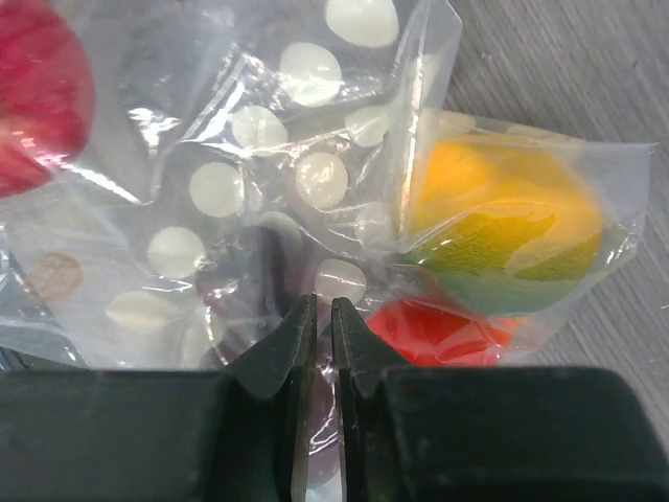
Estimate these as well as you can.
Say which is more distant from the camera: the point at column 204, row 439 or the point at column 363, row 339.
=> The point at column 363, row 339.
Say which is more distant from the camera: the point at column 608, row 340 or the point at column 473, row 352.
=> The point at column 608, row 340.
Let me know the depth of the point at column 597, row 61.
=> 17.6 cm.
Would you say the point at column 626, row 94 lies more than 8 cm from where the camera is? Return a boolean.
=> True
